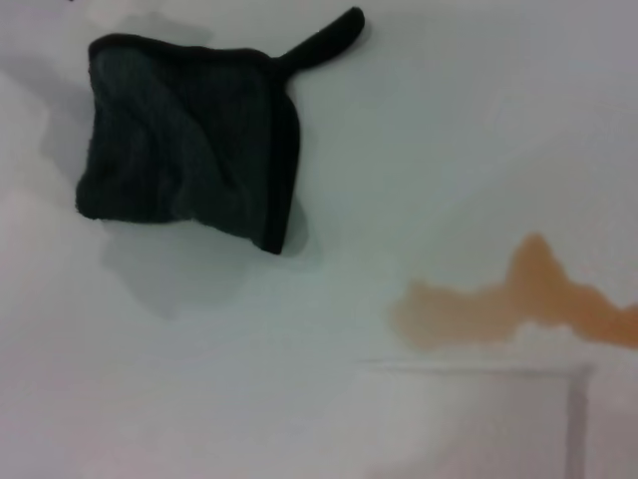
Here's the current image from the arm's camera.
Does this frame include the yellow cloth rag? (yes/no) no
Which has more distance from the camera: the point at 464,52 or the point at 391,462? point at 464,52
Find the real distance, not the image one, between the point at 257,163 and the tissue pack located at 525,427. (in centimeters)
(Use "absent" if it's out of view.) absent
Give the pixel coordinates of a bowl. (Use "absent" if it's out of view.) absent
